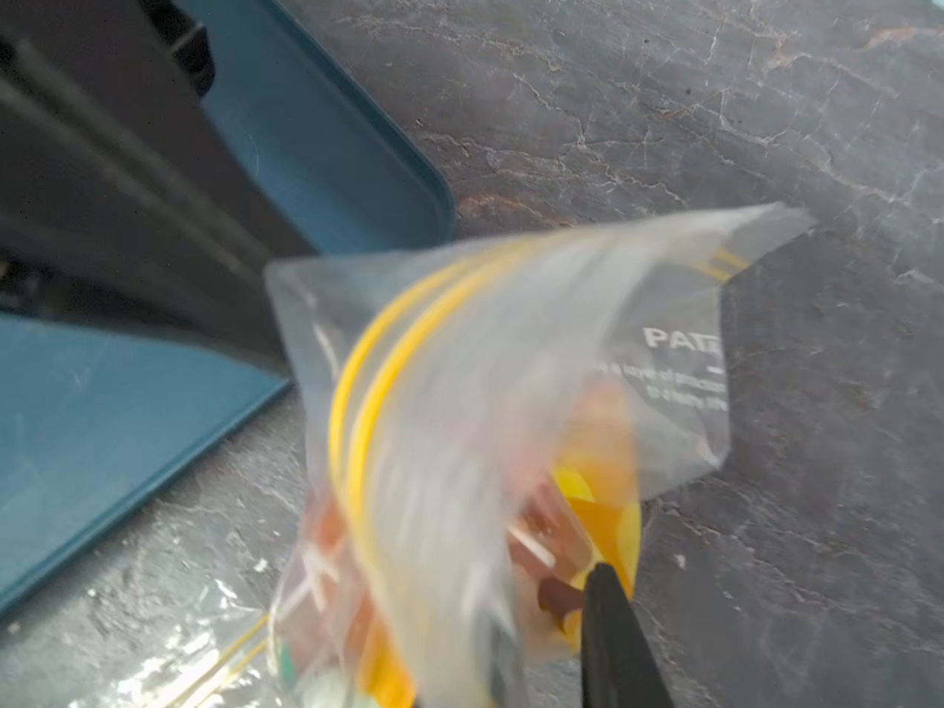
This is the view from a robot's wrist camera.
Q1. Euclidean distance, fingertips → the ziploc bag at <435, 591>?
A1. 31 mm

